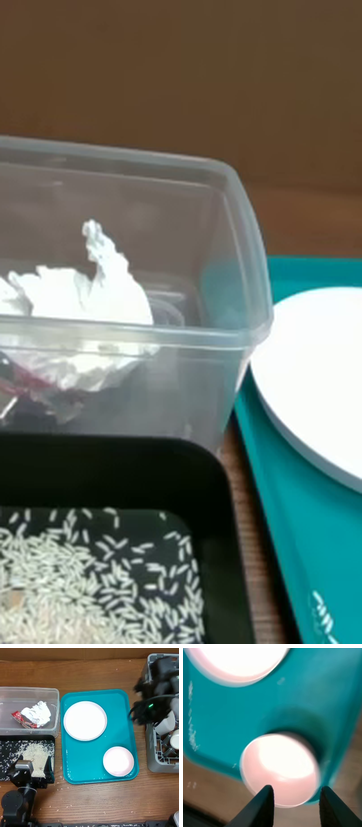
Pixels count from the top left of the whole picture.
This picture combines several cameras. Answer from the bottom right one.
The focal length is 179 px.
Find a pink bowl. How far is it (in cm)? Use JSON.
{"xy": [280, 768], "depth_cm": 30.7}
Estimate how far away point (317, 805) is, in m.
0.33
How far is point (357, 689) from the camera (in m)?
0.25
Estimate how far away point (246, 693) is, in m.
0.30
